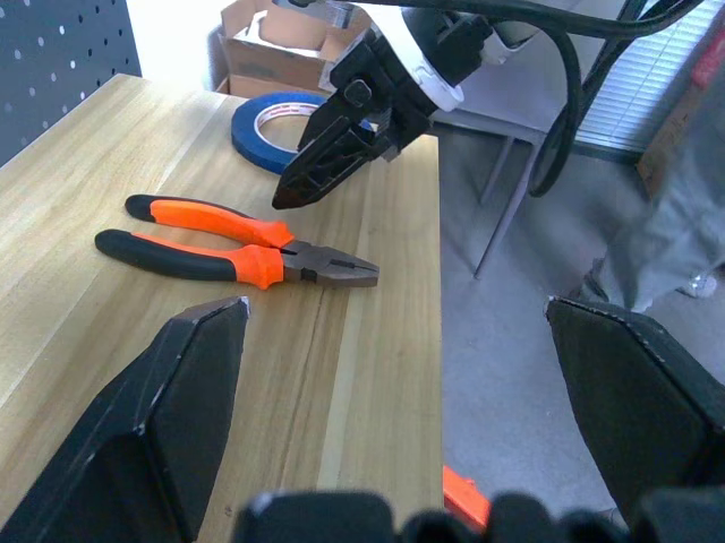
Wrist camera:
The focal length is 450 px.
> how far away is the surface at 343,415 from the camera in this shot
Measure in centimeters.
about 20 cm
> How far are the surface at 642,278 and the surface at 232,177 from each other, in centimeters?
about 117 cm
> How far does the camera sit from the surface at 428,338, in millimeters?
about 239 mm
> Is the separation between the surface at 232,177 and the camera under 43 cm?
yes
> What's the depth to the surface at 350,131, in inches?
about 9 in
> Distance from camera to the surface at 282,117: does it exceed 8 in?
yes
